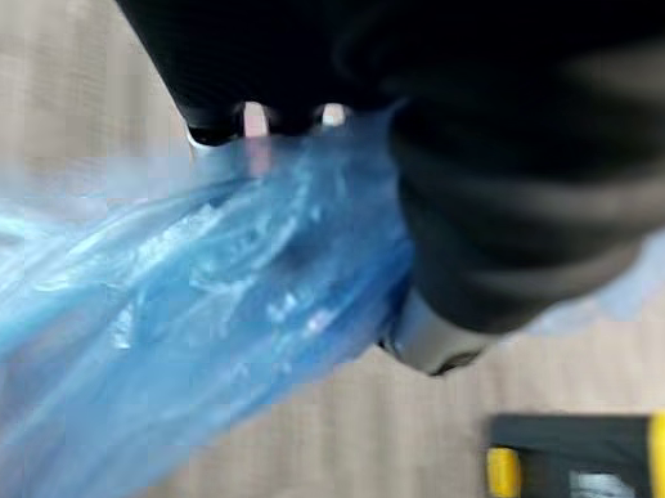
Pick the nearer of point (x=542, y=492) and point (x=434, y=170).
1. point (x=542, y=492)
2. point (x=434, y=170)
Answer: 2
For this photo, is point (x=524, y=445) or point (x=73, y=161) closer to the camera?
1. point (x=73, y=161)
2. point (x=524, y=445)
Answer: 1
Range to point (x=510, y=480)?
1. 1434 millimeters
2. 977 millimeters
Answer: 2
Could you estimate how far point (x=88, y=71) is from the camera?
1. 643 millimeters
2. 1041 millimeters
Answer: 1
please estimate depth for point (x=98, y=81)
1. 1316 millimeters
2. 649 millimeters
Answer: 2
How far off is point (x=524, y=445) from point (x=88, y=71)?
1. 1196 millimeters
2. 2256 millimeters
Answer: 1
